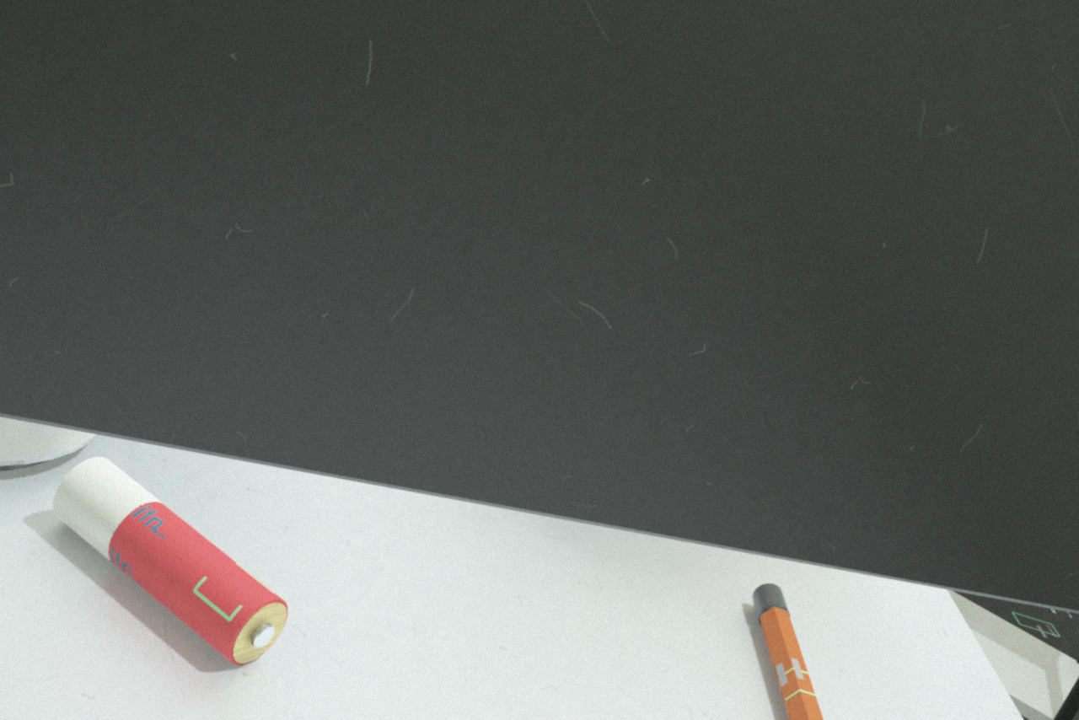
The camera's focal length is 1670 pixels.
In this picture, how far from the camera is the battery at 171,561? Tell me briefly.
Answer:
11.9 inches.
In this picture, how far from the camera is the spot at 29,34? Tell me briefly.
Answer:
6.5 inches.
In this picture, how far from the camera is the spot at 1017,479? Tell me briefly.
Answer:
9.3 inches.
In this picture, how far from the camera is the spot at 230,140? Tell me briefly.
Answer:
7.0 inches.
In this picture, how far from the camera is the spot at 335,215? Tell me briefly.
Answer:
7.3 inches.
